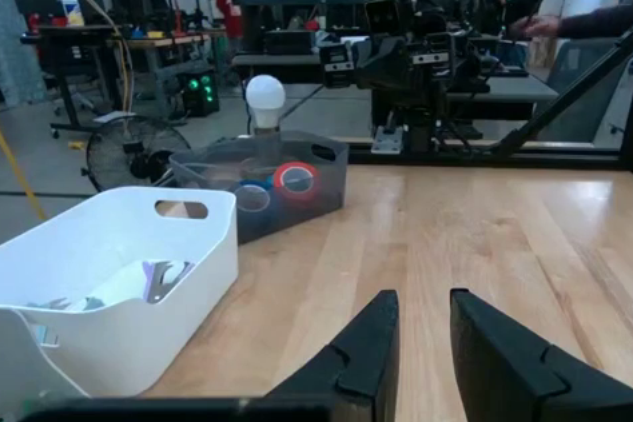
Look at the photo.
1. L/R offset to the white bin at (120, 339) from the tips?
The side-to-side move that centers the gripper on the white bin at (120, 339) is 173 mm to the left.
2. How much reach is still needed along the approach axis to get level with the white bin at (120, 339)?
Along the tool axis, the white bin at (120, 339) sits beyond the tool tip by 131 mm.
